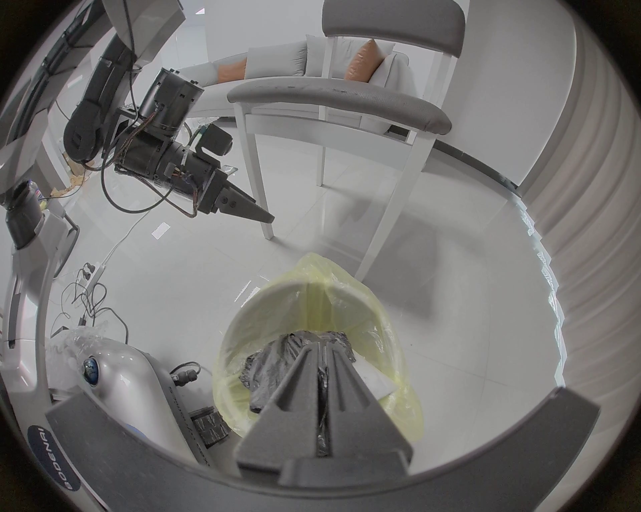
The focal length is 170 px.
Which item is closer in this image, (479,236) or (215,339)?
(215,339)

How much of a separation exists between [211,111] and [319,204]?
1619 millimetres

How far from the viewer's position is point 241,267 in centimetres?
51.4

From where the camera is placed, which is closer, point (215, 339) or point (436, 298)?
point (215, 339)

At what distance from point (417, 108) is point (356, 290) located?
0.804 feet

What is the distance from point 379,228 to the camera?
1.068 ft

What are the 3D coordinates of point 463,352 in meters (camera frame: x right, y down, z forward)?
(0.430, 0.289, 0.387)

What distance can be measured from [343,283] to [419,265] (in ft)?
1.46

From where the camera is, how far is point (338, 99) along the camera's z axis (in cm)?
17.4

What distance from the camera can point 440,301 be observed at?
482 millimetres

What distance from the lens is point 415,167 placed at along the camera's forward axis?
21.0 cm

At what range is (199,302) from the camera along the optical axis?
1.446ft

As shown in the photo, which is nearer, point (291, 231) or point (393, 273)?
point (393, 273)

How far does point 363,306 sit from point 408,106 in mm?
260

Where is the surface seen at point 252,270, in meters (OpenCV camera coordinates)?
(-0.209, 0.044, 0.511)

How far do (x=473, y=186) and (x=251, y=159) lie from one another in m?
1.45

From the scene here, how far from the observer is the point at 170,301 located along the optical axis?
430 mm

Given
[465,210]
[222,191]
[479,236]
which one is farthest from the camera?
[465,210]

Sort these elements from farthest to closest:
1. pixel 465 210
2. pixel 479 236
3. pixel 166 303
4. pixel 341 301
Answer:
1. pixel 465 210
2. pixel 479 236
3. pixel 166 303
4. pixel 341 301

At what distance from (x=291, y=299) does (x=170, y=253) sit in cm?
59.6

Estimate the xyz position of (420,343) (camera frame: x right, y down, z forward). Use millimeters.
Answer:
(276, 242, 410)

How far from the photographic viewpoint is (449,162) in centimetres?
114.8

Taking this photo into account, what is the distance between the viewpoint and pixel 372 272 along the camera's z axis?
20.95 inches
